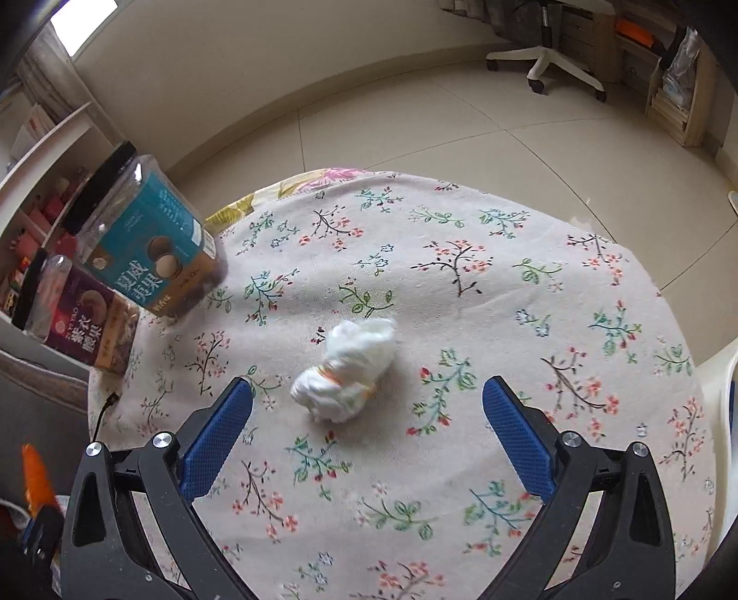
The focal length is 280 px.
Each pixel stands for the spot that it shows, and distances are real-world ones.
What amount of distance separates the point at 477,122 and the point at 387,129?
28.4 cm

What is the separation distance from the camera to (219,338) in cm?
20.3

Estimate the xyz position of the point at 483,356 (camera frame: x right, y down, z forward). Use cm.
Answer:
(6.4, 3.0, 14.9)

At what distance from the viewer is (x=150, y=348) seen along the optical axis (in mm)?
225

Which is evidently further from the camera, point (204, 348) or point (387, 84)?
point (387, 84)

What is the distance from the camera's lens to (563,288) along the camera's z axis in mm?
149

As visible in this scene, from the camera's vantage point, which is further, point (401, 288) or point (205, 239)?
point (205, 239)

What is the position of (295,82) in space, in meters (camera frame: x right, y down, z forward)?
(-0.339, -1.008, 0.989)

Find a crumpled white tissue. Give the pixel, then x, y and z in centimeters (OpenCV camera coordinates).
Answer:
[346,369], at (-1.1, 3.4, 14.1)

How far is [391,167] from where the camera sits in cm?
67.3

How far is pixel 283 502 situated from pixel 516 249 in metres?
0.227

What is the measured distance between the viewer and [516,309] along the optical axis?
0.154m

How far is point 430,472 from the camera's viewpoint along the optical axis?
0.128 metres

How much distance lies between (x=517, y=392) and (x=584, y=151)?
31.33 inches

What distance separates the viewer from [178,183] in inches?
45.88

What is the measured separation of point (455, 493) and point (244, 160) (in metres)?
1.218

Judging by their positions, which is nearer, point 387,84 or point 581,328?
point 581,328

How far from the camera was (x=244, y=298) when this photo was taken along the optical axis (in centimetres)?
21.1
